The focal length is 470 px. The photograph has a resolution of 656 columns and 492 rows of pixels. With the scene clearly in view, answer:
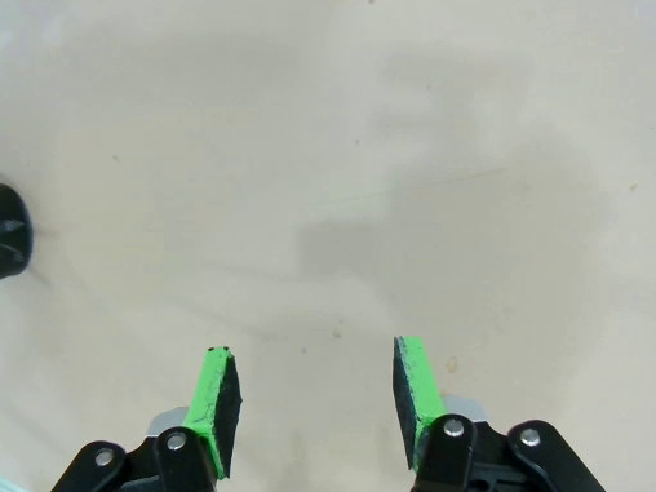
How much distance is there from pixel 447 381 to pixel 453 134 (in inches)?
6.22

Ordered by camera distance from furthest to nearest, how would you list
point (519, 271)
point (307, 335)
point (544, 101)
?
point (307, 335) → point (519, 271) → point (544, 101)

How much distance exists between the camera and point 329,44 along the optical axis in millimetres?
260

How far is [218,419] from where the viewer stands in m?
0.114

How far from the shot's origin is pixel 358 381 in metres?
0.306

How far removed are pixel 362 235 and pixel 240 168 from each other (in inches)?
3.38

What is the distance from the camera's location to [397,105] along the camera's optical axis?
262 millimetres

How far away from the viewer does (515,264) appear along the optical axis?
27.1 centimetres

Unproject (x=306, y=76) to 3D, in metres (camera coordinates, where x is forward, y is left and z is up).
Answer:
(0.267, 0.012, 0.101)

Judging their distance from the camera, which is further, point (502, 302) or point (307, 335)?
point (307, 335)

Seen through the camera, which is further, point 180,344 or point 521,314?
point 180,344

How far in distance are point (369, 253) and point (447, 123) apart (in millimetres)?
91

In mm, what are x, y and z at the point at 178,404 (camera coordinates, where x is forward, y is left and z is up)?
(336, 115, -123)

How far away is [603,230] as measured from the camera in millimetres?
257

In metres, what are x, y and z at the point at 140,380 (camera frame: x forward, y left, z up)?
(0.337, 0.147, -0.105)

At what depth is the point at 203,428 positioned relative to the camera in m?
0.104

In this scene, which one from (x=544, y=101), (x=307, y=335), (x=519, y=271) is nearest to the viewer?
(x=544, y=101)

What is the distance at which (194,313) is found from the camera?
315 mm

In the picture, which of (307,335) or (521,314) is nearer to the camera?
(521,314)

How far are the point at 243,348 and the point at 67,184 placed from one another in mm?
179

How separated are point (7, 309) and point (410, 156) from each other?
0.362 meters

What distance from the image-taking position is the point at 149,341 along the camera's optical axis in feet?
1.072

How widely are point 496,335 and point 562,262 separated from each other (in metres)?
0.062
